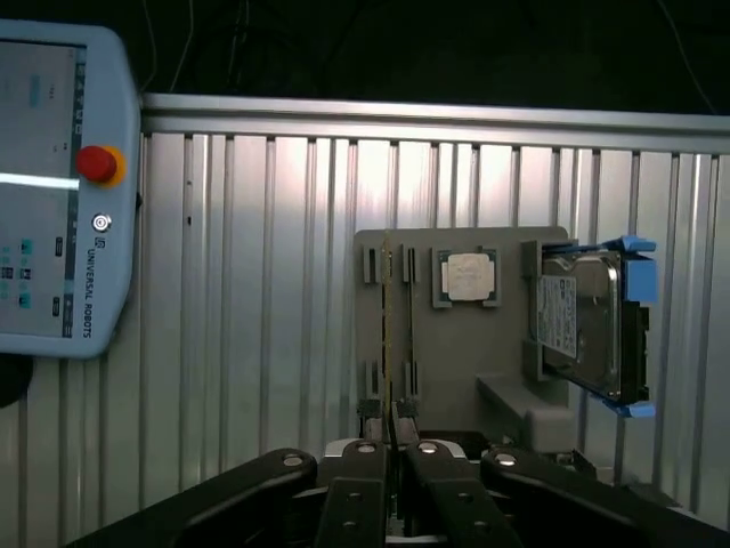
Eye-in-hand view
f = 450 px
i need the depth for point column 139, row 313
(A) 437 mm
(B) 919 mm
A
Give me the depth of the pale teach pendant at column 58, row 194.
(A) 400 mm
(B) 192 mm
A
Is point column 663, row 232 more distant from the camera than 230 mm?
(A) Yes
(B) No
A
